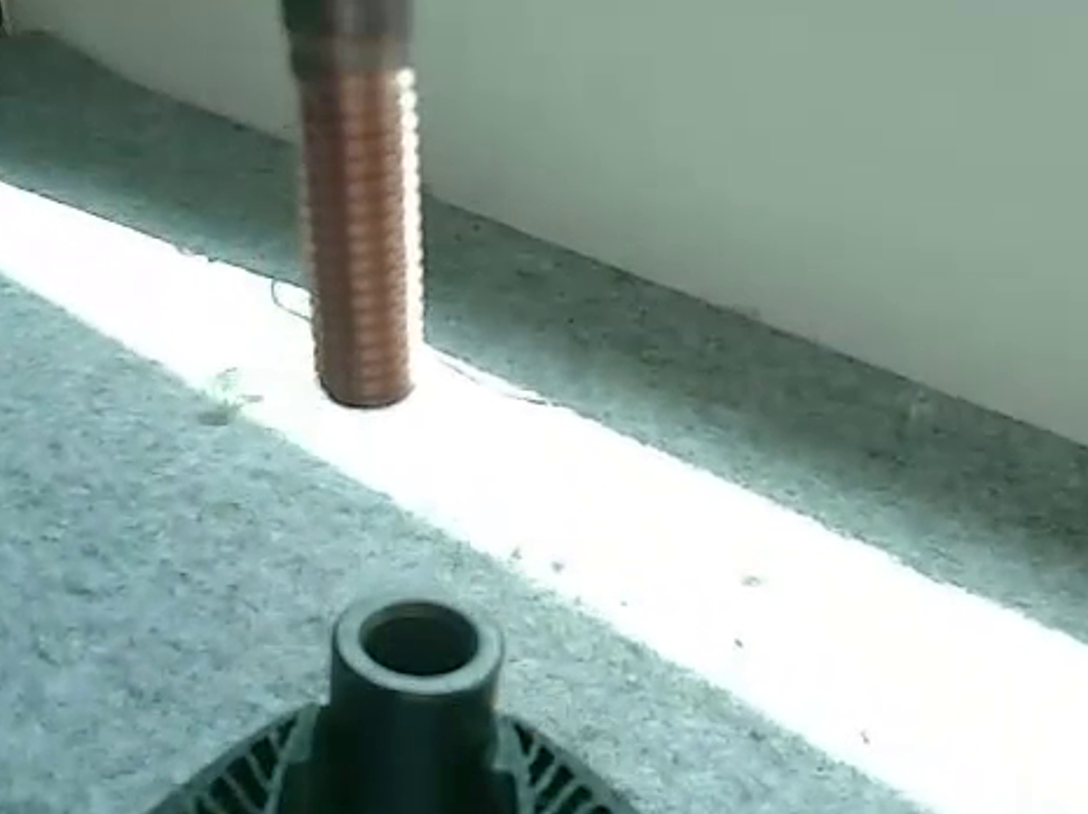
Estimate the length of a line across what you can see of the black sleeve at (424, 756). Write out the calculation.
Physical size: about 1.8 cm
Opposite edges: (327, 747), (494, 764)
Size in the image = sqrt((494 - 327)^2 + (764 - 747)^2) = 168 px
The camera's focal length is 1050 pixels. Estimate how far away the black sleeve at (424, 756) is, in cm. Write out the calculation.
Distance = focal length * physical size / size in the image = 1050 * 1.8 / 168 = 11.2 cm
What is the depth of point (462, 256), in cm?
49.3
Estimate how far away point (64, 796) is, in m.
0.242
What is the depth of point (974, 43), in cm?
38.4
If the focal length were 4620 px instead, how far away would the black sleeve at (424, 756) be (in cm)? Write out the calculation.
Distance = focal length * physical size / size in the image = 4620 * 1.8 / 168 = 49.5 cm
